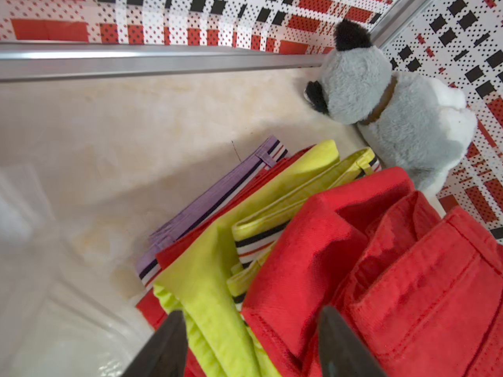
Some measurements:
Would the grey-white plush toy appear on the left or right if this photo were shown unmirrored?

right

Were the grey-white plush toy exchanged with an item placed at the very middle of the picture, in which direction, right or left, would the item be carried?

right

